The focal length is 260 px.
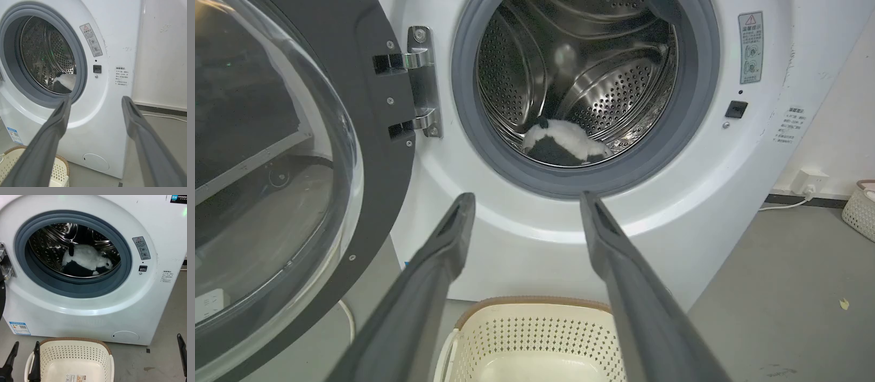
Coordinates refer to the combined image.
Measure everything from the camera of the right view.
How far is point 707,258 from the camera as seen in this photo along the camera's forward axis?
465mm

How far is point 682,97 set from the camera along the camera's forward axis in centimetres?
35.4

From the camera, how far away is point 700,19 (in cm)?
28.5

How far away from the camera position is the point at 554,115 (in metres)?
0.519

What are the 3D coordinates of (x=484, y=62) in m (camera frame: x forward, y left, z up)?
(0.390, 0.079, 0.194)

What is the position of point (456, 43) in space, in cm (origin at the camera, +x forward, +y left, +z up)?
(31.5, 9.8, 18.1)

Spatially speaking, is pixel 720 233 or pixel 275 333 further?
pixel 720 233

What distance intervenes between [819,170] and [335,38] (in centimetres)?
143.6

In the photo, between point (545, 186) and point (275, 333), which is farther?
point (545, 186)

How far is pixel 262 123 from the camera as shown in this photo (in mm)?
214

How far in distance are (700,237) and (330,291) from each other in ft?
1.747

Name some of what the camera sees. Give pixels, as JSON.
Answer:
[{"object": "steel drum", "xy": [611, 90]}]

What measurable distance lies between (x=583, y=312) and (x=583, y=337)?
67 millimetres

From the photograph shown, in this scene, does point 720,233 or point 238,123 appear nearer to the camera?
point 238,123

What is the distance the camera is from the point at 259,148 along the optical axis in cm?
22.3

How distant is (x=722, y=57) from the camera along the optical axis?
0.309 m

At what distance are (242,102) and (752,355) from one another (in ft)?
2.920

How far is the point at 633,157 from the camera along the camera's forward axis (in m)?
0.429
